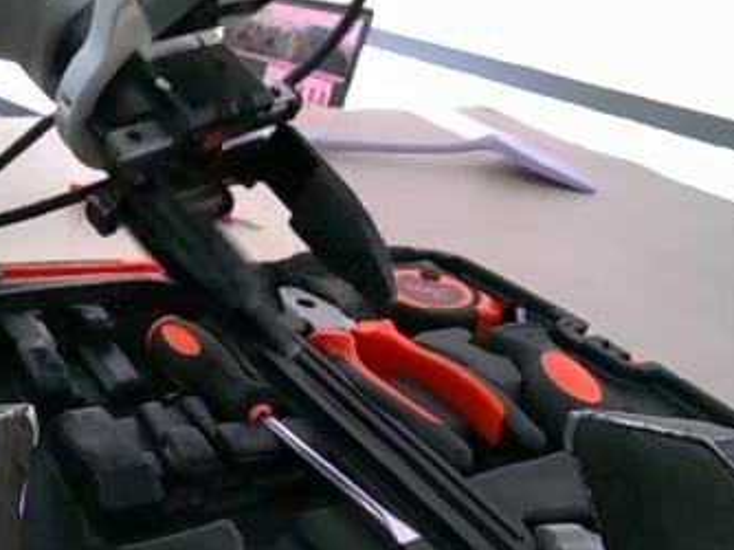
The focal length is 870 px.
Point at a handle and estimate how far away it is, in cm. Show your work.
Location: (196, 359)
Edge pixels: (188, 392), (230, 350)
Size in the image = √((230 − 188)² + (392 − 350)²) = 59 px
True size ≈ 2.3 cm
Distance from the camera = focal length × true size ÷ size in the image = 870 × 2.3 ÷ 59 = 33.9 cm
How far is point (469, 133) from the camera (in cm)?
85.8
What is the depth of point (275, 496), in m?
0.28
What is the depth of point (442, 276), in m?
0.44
